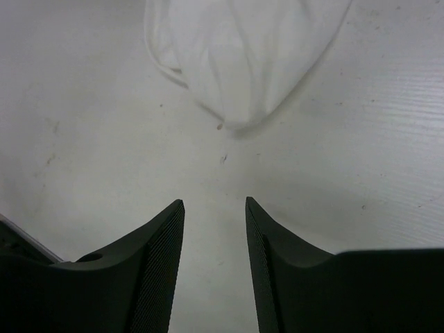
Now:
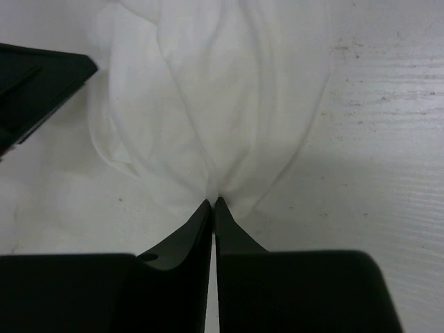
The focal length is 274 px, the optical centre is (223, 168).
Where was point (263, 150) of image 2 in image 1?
[296, 53]
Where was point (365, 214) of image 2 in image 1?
[373, 101]
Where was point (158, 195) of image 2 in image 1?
[199, 96]
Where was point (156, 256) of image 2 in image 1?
on the gripper
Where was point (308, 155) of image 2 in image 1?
[332, 56]
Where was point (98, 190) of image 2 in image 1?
[141, 99]
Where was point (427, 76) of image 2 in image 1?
out of view
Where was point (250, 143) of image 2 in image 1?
[286, 47]
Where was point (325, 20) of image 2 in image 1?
out of view
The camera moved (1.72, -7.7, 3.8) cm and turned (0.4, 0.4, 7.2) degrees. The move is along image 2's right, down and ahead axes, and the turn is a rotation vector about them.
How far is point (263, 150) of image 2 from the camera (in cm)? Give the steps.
Match in image 1: (296, 53)
Lens distortion: small
With the camera's turn undone = (296, 53) rotated by (-0.4, -0.4, -7.2) degrees = (279, 47)
Disparity in y = 47 - 150 = -103 px
Pixels from centre = 47 - 168 = -121 px
Depth = (focal length * move down - pixels from centre * move ahead) / disparity = (274 * (-7.7) - (-121) * 3.8) / (-103) = (-2109.8 - (-459.8)) / (-103) = -1650 / (-103) = 16.0 cm
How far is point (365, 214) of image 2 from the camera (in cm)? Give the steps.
Match in image 1: (373, 101)
Lens distortion: small
With the camera's turn undone = (373, 101) rotated by (-0.4, -0.4, -7.2) degrees = (361, 85)
Disparity in y = 85 - 214 = -129 px
Pixels from centre = 85 - 168 = -83 px
Depth = (focal length * move down - pixels from centre * move ahead) / disparity = (274 * (-7.7) - (-83) * 3.8) / (-129) = (-2109.8 - (-315.4)) / (-129) = -1794.4 / (-129) = 13.9 cm
